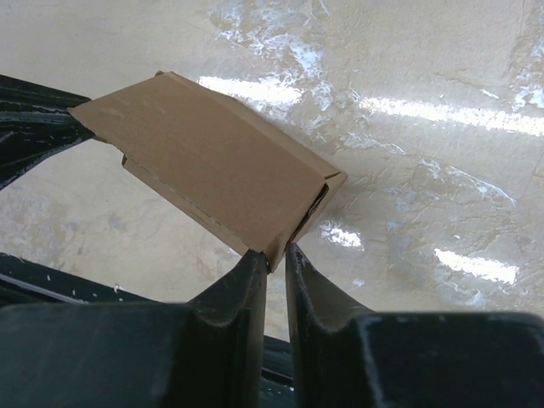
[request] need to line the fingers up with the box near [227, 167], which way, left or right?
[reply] left
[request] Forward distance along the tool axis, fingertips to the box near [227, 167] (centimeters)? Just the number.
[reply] 3.1
